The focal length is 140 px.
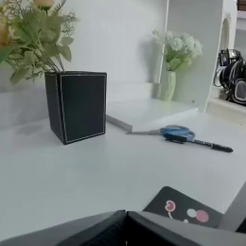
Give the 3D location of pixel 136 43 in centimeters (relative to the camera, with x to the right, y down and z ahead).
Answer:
(5.1, -31.1, 52.3)

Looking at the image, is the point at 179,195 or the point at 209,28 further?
the point at 209,28

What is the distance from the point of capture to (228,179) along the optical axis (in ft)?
0.572

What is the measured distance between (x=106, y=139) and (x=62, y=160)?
3.70 inches

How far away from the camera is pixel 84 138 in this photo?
260 mm

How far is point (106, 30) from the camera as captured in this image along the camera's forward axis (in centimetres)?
42.2

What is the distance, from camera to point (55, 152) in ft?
0.705

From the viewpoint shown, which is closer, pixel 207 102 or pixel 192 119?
pixel 192 119

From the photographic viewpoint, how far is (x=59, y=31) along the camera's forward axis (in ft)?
0.859

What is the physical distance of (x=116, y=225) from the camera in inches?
3.20

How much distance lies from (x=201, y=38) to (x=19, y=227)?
0.712 m

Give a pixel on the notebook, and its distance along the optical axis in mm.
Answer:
[187, 210], 119 mm

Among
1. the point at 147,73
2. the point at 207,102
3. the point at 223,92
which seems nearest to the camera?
the point at 207,102

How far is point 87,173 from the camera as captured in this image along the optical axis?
0.578 feet

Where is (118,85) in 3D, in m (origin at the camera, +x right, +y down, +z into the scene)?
(-0.015, -0.134, 0.508)

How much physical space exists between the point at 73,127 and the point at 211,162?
246 millimetres

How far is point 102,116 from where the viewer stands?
0.891 ft

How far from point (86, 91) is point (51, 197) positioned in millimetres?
167

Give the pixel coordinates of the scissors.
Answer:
(175, 132)
